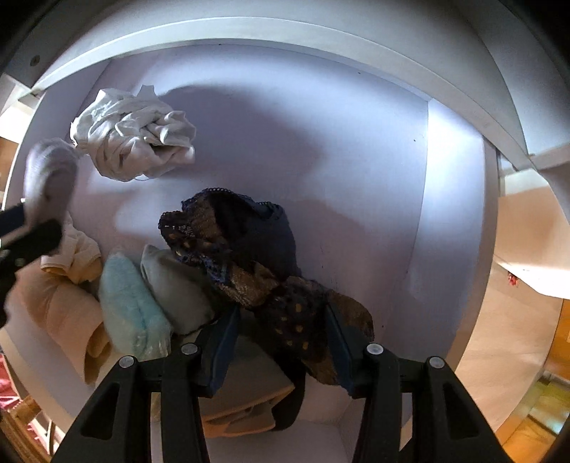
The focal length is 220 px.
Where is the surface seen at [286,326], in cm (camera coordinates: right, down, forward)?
(0.3, 4.0, 10.5)

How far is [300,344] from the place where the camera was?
0.107 meters

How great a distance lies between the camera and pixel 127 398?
45 millimetres

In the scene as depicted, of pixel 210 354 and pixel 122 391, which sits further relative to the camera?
pixel 210 354

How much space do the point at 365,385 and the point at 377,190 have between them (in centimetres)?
13.8

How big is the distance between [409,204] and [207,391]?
18.1cm

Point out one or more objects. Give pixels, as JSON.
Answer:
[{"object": "dark lace garment", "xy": [249, 256]}]

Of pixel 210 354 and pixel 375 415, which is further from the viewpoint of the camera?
pixel 210 354

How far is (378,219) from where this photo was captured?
0.511 feet

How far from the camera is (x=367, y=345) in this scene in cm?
7.7

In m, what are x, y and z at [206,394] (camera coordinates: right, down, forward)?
(-0.026, 0.051, 0.060)

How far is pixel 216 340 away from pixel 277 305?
3.5cm

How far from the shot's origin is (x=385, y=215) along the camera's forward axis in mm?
155

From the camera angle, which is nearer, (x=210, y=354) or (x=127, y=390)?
(x=127, y=390)

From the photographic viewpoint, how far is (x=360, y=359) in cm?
7.1

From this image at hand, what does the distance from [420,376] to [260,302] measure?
0.080 meters

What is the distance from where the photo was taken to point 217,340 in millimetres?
80

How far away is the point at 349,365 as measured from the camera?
0.071 meters
